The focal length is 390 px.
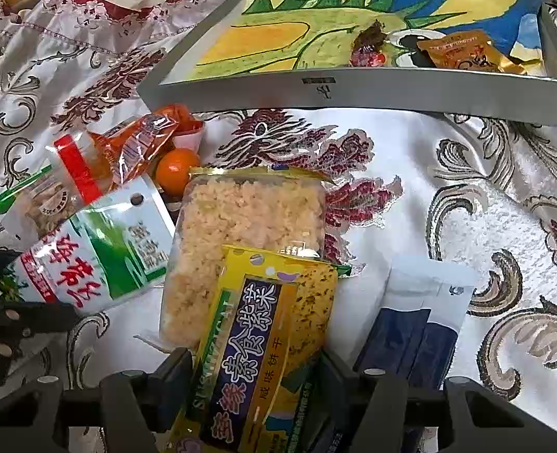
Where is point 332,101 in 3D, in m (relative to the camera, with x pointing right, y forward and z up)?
(0.039, 0.266, 0.089)

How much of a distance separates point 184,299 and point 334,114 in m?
0.160

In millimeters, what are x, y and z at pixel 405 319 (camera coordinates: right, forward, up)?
(57, 163, -40)

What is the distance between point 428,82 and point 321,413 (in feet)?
0.662

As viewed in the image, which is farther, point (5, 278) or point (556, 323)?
point (5, 278)

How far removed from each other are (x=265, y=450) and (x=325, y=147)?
6.69 inches

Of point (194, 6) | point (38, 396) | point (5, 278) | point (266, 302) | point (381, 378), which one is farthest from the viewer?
point (194, 6)

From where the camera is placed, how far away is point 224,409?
124mm

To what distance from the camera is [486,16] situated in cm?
30.1

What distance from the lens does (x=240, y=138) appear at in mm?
289

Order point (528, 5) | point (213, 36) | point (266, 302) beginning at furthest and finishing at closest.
1. point (213, 36)
2. point (528, 5)
3. point (266, 302)

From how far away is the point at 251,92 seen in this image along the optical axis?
29.1cm

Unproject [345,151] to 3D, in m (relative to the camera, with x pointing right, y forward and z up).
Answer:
(0.039, 0.224, 0.044)

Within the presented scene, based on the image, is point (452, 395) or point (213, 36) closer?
point (452, 395)

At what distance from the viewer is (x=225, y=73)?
0.365 meters

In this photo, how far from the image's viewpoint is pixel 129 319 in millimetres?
196

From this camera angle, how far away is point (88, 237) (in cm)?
19.7

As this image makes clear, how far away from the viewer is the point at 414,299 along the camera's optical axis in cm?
17.1

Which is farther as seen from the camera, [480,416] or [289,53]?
[289,53]

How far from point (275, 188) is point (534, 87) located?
0.172 meters

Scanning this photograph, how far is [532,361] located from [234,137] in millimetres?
246

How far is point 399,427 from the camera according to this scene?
67 millimetres

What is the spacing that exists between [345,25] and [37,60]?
429mm
